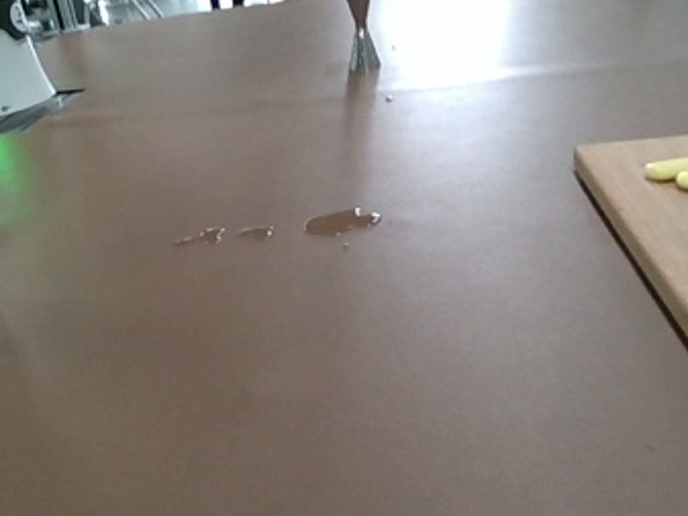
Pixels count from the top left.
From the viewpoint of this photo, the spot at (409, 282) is 51.1 centimetres away.
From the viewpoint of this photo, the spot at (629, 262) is 50.4 centimetres away.
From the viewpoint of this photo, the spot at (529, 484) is 34.0 centimetres away.
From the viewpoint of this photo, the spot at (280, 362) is 44.6 centimetres away.
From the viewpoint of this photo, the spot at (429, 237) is 56.7 centimetres away.
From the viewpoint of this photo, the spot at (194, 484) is 36.0 centimetres away.
